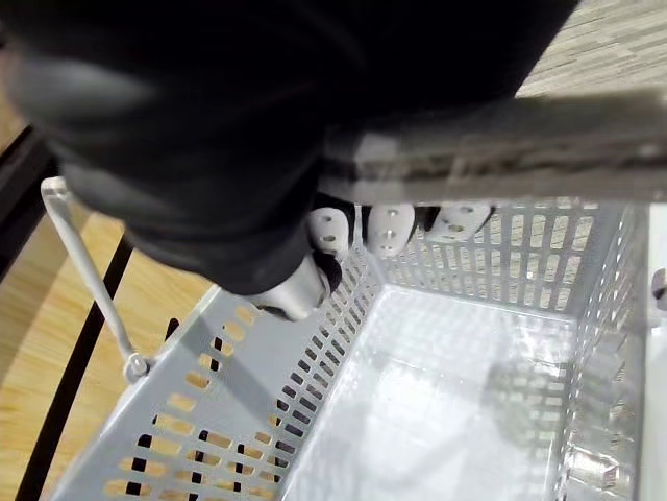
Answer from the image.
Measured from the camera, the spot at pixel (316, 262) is 10 centimeters away.
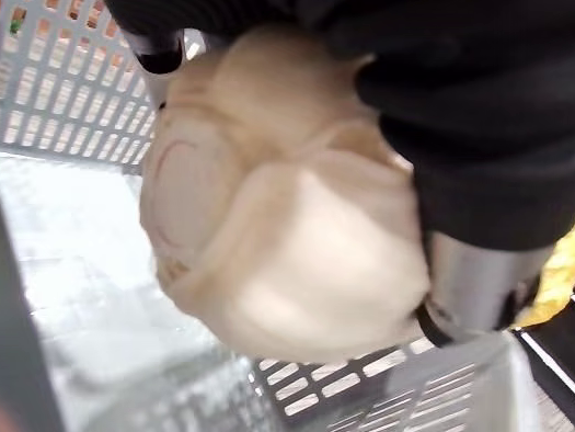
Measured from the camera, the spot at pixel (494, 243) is 6 centimeters away.
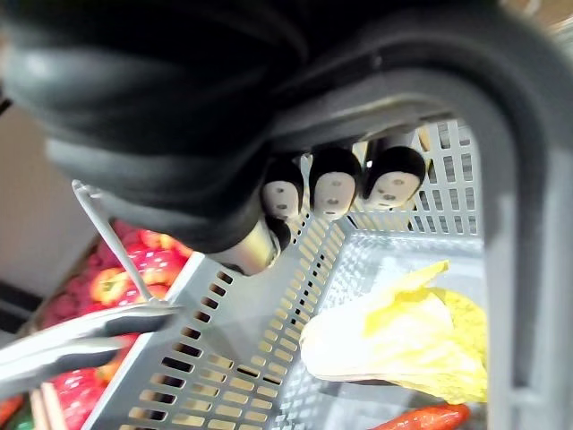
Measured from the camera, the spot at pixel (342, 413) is 28 centimeters away.
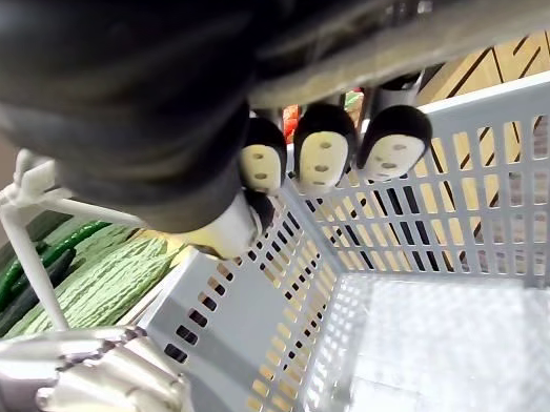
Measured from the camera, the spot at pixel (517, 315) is 29 centimeters away.
